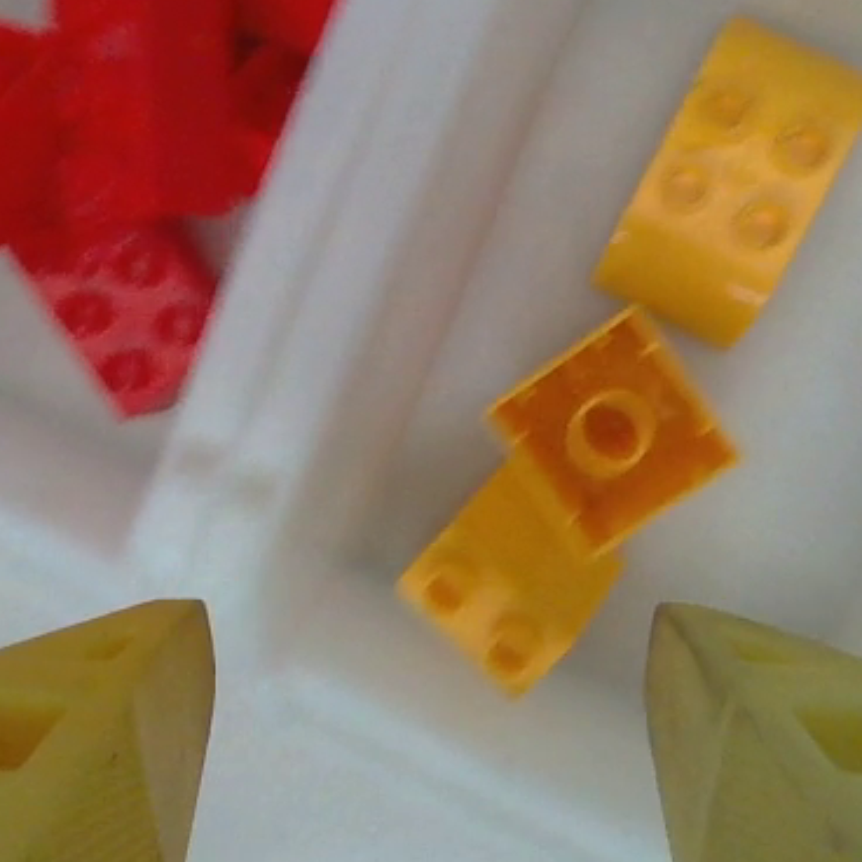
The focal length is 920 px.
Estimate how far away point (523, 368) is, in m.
0.199
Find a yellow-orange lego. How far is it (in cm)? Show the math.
Pixel: (502, 586)
Opposite edges: (451, 525), (574, 636)
Size in pixels = √((574 − 451)² + (636 − 525)²) = 166 px
Physical size ≈ 3.0 cm
Distance = focal length × physical size / size in pixels = 920 × 3.0 / 166 = 16.6 cm
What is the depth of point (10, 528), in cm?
17.6
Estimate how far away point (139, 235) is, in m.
0.194
